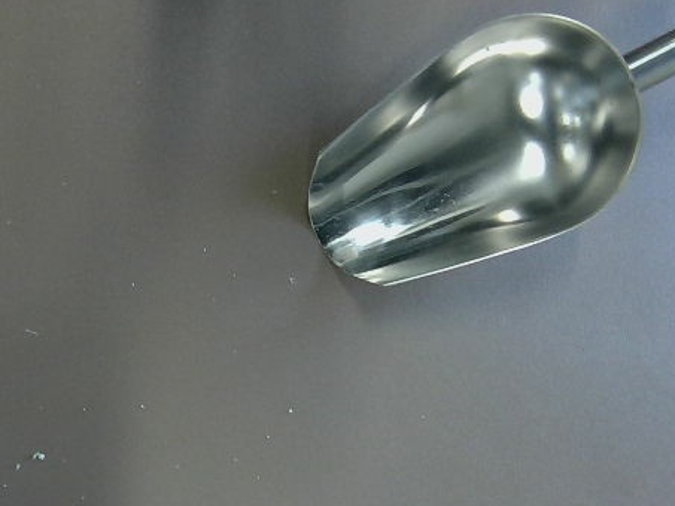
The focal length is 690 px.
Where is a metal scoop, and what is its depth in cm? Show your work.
Pixel: (479, 143)
Endpoints: (473, 33), (590, 216)
Size in the image = √((590 − 473)² + (216 − 33)²) = 217 px
Physical size ≈ 9.6 cm
Depth = focal length × physical size / size in the image = 690 × 9.6 / 217 = 30.5 cm
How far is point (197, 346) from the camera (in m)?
0.32
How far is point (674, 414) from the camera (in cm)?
34.4
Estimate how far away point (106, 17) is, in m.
0.32
